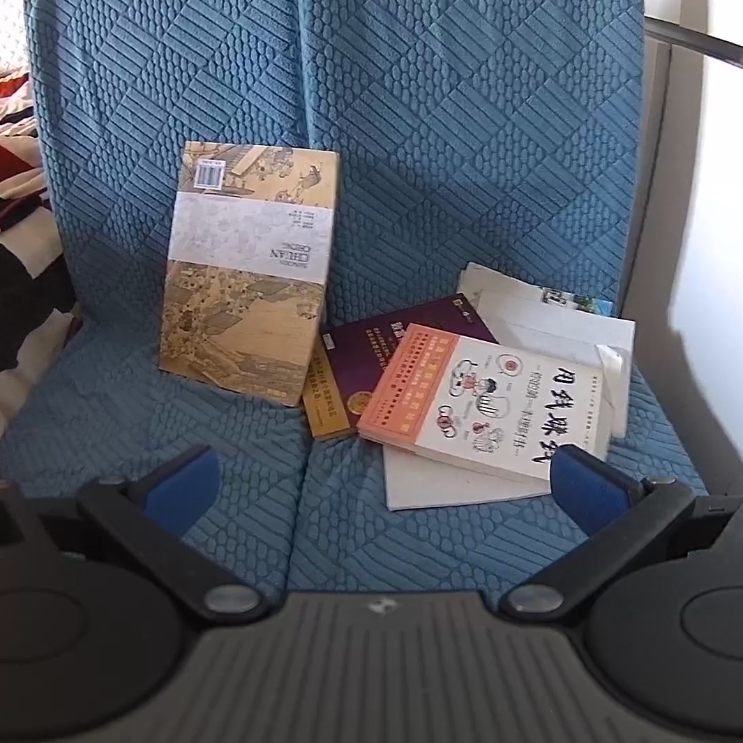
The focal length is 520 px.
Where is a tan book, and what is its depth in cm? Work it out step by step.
Position in the image: (254, 211)
Edge pixels: (232, 389), (262, 146)
Size in pixels = sqrt((262 - 232)^2 + (389 - 146)^2) = 245 px
True size ≈ 25.6 cm
Depth = focal length * true size / size in pixels = 520 * 25.6 / 245 = 54.3 cm
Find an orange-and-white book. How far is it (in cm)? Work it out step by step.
Position in the image: (455, 400)
Edge pixels: (379, 381), (607, 436)
Size in pixels = sqrt((607 - 379)^2 + (436 - 381)^2) = 235 px
True size ≈ 22.4 cm
Depth = focal length * true size / size in pixels = 520 * 22.4 / 235 = 49.6 cm
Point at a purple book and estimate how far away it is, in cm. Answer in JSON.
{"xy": [351, 356], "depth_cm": 54.8}
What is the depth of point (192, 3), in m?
0.440
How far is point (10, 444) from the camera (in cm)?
45.9
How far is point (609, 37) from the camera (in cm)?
42.6
